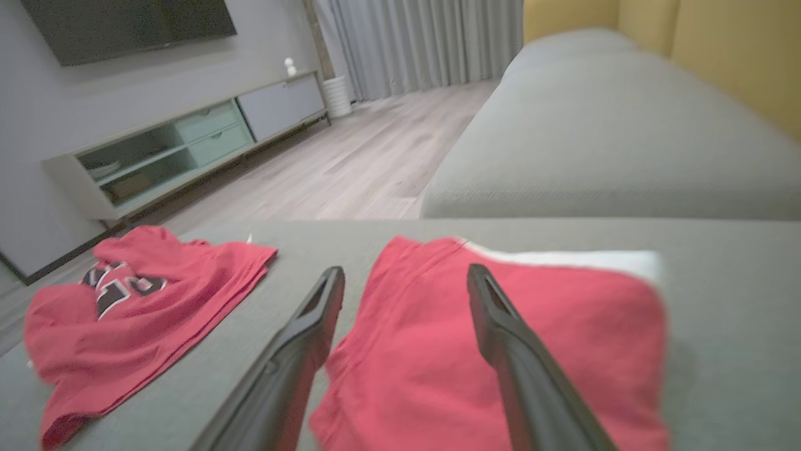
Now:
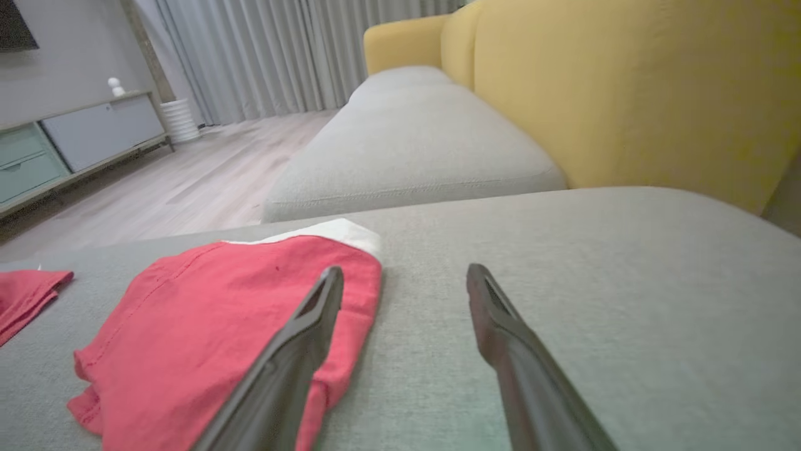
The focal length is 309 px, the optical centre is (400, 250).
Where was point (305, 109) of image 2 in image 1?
[449, 82]
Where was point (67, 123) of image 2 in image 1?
[255, 99]
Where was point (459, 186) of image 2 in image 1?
[679, 193]
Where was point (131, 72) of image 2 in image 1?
[301, 52]
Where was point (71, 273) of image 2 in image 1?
[276, 250]
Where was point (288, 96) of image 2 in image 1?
[433, 69]
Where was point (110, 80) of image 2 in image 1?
[286, 60]
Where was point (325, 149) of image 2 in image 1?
[494, 134]
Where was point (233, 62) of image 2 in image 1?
[386, 38]
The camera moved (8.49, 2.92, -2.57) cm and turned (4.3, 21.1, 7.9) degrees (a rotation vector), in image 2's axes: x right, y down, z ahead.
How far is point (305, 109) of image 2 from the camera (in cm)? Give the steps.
Same point in image 1: (449, 82)
Lens distortion: small
Corrected for the turn = (449, 82) rotated by (-4.3, -21.1, -7.9) degrees = (312, 110)
Shift in x = 312 - 305 = 7 px, too small to triangulate
Estimated depth ~ 338.4 cm
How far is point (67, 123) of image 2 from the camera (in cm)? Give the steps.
Same point in image 1: (255, 99)
Lens distortion: too large to triangulate
Estimated depth ~ 171.9 cm
